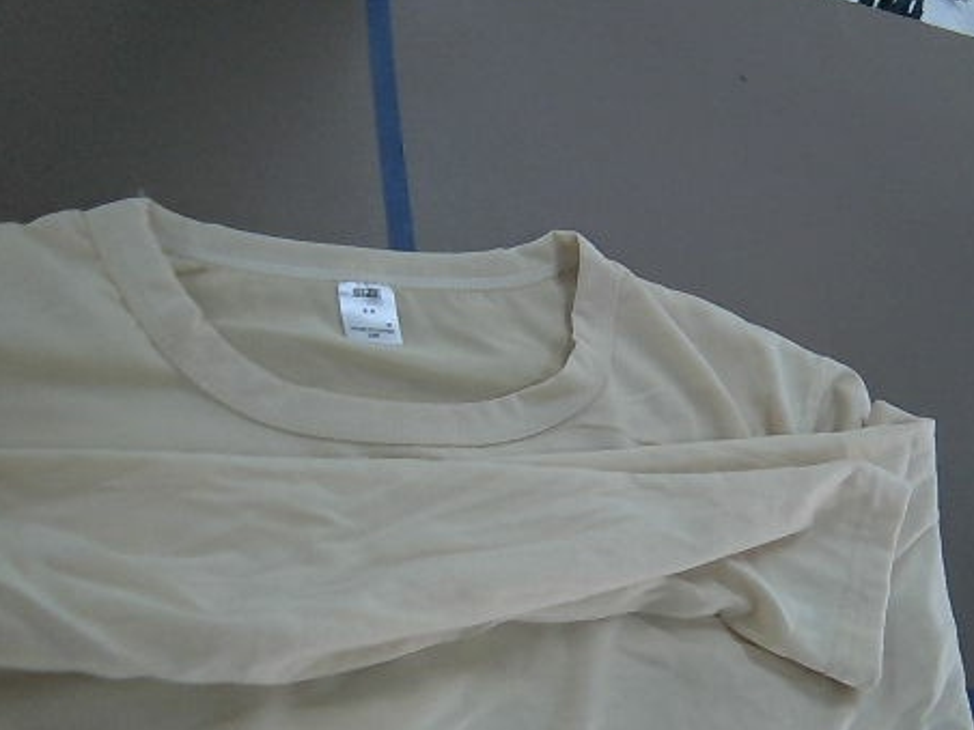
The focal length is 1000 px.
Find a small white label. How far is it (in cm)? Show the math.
Position in the image: (367, 304)
Edge pixels: (341, 314), (397, 314)
Span in pixels = 397 − 341 = 56 px
Actual span ≈ 2.0 cm
Depth = focal length × actual span / span in pixels = 1000 × 2.0 / 56 = 35.7 cm
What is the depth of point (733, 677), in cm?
36.2
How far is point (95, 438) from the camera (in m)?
0.307
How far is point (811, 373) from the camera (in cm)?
44.0
